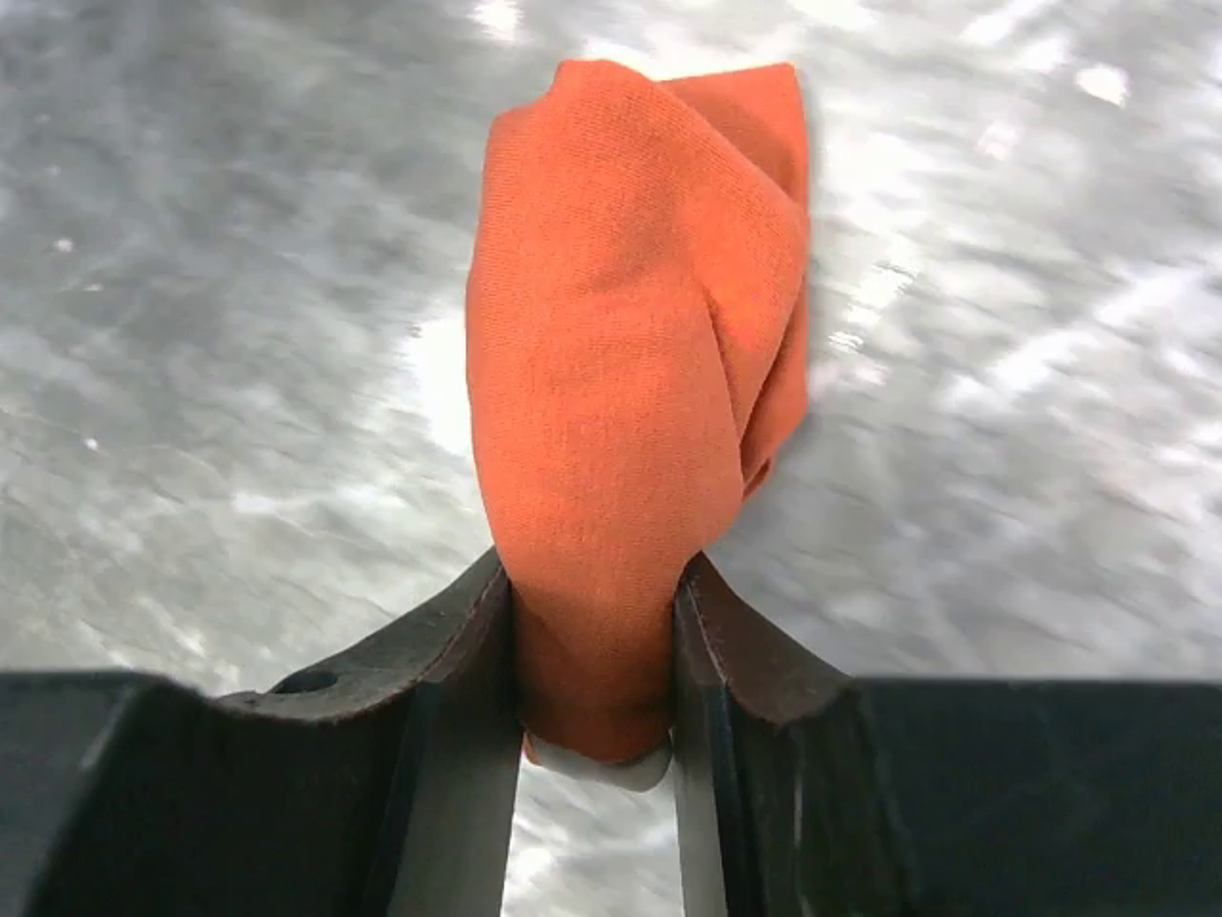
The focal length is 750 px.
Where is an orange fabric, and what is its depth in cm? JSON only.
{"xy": [638, 281], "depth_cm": 10.5}
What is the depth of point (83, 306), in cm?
16.6
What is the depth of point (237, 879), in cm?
4.1
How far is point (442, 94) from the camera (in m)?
0.145
